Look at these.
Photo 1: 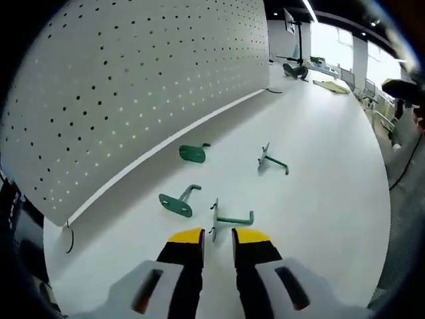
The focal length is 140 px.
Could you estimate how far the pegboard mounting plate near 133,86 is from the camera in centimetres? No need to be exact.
16
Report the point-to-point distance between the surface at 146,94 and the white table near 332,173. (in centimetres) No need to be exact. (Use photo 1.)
31
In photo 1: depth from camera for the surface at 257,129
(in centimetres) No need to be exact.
25
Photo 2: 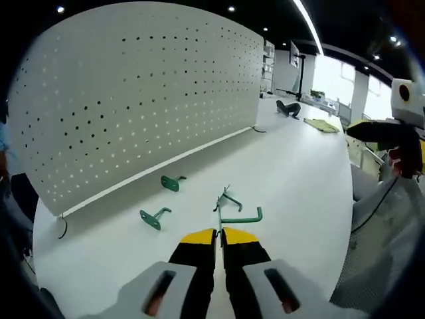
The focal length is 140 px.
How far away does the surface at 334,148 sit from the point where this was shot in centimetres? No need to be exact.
45
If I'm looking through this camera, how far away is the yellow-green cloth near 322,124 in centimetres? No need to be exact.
68
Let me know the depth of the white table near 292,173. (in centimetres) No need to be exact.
31
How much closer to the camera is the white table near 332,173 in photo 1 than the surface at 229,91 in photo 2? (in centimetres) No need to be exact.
20
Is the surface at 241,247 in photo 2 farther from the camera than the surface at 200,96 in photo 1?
nope
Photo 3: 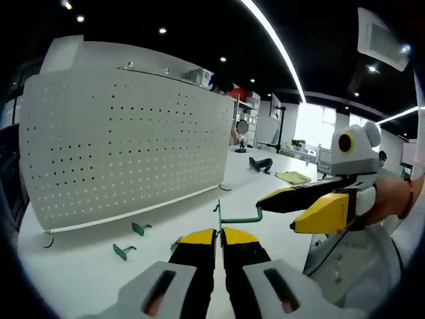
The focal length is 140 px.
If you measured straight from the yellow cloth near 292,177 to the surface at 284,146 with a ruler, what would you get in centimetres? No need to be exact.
270
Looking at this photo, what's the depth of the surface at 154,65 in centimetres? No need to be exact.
220
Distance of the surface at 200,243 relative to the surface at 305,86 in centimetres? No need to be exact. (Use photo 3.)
511
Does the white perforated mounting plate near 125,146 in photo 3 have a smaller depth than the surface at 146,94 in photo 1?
nope
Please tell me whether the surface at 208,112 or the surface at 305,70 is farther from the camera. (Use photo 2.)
surface at 305,70
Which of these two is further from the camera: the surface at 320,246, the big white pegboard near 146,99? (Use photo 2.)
big white pegboard near 146,99
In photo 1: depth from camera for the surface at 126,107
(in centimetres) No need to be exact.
17
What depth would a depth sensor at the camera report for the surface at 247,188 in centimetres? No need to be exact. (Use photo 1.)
16
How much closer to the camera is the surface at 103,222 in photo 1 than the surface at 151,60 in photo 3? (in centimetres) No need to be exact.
195
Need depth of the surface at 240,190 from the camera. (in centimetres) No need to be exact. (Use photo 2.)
26
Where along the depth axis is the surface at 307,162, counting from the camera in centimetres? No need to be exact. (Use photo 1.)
18
